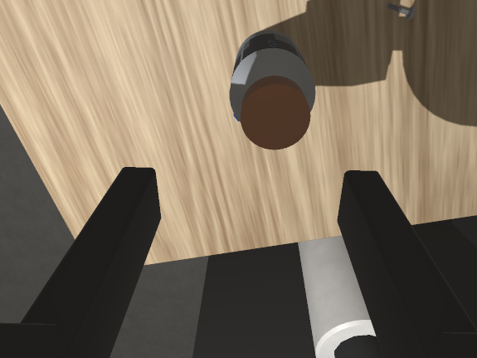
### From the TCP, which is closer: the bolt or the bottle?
the bottle

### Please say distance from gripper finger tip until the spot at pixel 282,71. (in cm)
The spot at pixel 282,71 is 6.1 centimeters away.

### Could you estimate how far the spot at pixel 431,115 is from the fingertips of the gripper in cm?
Around 18.4 centimeters, I'd say.

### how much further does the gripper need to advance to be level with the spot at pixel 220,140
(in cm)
13.2 centimeters.

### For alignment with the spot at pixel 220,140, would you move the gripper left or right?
Left for the spot at pixel 220,140.

